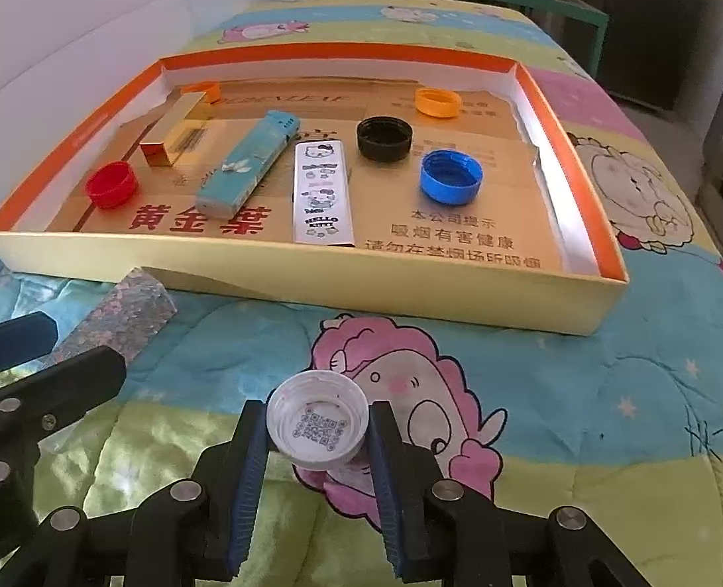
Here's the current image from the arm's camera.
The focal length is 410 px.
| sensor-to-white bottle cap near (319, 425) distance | 11.6 cm |
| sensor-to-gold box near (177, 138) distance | 21.7 cm |
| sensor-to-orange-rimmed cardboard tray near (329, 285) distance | 14.4 cm |
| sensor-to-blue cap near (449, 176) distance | 20.0 cm |
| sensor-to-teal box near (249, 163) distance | 19.5 cm |
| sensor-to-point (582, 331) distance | 14.5 cm |
